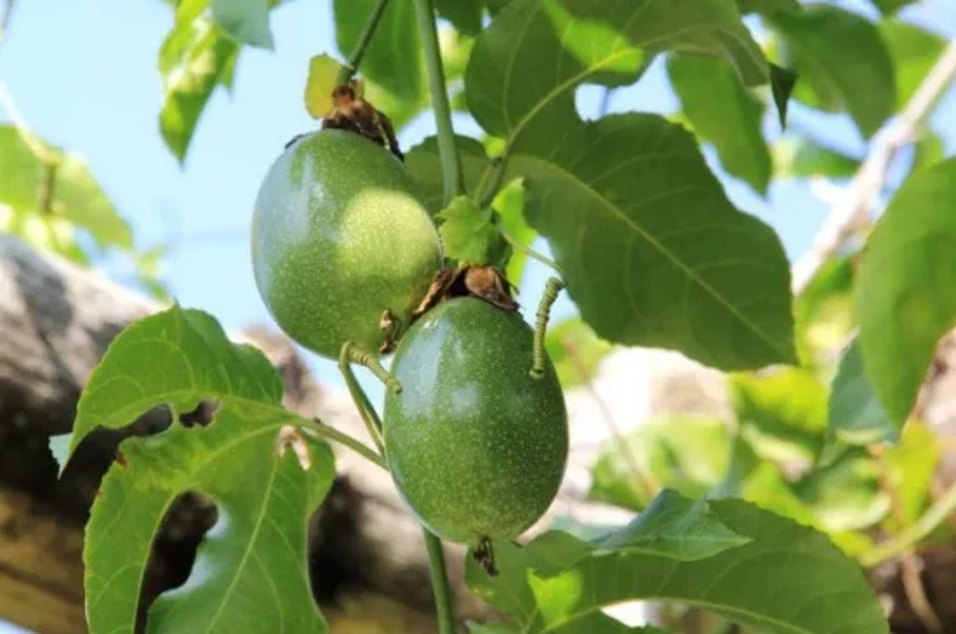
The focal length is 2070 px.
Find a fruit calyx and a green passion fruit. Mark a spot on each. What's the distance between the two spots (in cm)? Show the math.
Fruit calyx: at (468, 287), depth ≈ 53.9 cm
Green passion fruit: at (475, 424), depth ≈ 51.3 cm
Gap across the image ≈ 3.4 cm
Depth gap = 53.9 − 51.3 = 2.6 cm
Straight-line distance = √(gap across the image² + depth gap²) = √(3.4² + 2.6²) = 4.3 cm
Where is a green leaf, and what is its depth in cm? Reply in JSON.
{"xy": [207, 466], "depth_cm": 59.4}
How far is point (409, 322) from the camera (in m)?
0.543
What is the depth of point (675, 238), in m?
0.681
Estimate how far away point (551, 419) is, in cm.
52.1
